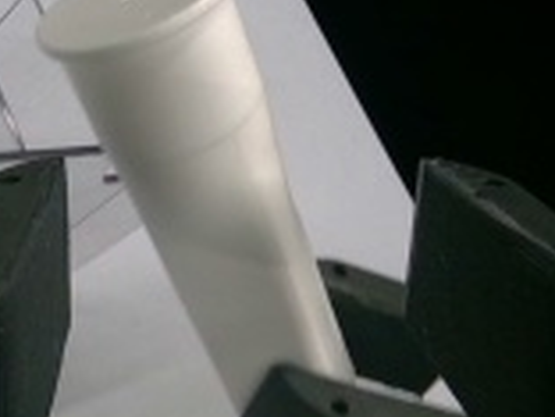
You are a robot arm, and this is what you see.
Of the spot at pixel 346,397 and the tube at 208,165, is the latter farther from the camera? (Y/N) N.
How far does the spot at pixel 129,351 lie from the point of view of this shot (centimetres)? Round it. 28 centimetres.
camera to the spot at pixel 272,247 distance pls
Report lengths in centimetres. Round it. 12 centimetres.
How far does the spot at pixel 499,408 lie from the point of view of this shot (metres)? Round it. 0.08 metres.
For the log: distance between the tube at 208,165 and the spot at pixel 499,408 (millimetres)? 47 millimetres.
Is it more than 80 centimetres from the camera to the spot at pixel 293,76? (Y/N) N.
